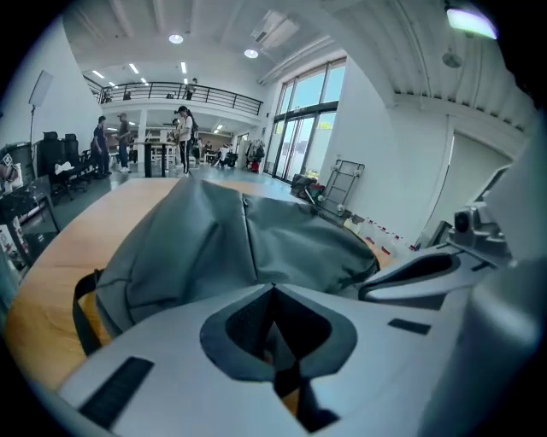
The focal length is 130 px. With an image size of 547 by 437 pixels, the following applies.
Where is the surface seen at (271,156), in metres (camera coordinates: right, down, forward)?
(-0.041, -2.748, 5.257)

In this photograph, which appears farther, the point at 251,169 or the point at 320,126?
the point at 251,169

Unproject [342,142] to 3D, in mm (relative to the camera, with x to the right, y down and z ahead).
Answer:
(1565, -1740, 2414)

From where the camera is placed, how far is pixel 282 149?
15.209 feet

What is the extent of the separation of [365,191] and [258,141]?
4.882m

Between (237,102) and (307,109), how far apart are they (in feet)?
11.774

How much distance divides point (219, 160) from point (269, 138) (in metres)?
2.479

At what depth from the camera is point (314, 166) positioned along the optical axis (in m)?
3.463

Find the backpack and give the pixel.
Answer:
(222, 244)

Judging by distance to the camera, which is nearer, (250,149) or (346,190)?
(346,190)

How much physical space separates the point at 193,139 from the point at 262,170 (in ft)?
12.423

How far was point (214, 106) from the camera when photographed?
4284mm

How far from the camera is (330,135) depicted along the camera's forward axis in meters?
2.930

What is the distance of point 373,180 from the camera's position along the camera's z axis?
1.978 metres

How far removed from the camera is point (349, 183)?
7.552ft

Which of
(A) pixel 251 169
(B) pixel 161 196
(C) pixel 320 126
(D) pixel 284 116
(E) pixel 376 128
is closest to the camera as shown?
(B) pixel 161 196

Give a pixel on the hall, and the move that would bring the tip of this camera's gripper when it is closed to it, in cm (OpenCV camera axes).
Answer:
(184, 136), offset (-174.2, -168.7, 187.0)

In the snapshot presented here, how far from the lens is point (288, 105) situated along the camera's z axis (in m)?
3.989

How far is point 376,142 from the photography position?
181.5 cm
